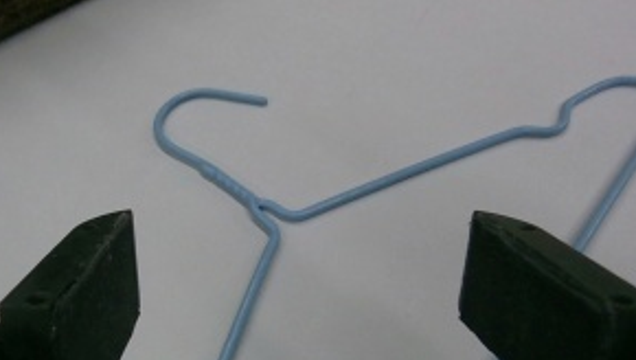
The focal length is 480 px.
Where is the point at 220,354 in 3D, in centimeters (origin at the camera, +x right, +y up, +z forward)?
(-3.6, -6.5, 17.2)

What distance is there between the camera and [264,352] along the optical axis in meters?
0.174

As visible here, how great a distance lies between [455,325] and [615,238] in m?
0.084

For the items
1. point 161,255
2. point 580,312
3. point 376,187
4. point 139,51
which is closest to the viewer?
point 580,312

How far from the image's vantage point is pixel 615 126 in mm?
258

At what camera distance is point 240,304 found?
0.185 m

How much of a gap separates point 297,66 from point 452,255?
0.137 m

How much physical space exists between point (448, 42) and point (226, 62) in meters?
0.130

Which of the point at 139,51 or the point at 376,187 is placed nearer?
the point at 376,187

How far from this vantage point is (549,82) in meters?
0.278

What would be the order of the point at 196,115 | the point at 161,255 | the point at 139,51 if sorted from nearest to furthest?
the point at 161,255 → the point at 196,115 → the point at 139,51

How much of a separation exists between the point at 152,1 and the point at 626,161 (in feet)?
0.936

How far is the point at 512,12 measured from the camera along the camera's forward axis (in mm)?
318

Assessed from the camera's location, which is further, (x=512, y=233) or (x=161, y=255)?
(x=161, y=255)

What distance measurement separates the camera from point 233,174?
226 mm

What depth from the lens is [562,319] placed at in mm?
77

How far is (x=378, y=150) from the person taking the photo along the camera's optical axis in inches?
9.45

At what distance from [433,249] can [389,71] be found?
0.115 metres

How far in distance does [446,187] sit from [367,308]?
7.3 cm

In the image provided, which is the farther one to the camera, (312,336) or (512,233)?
(312,336)

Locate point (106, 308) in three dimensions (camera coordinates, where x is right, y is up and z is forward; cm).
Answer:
(-3.6, -2.2, 7.7)

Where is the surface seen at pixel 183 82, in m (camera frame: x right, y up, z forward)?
(-0.076, 0.055, 0.265)

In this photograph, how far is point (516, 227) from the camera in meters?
0.093
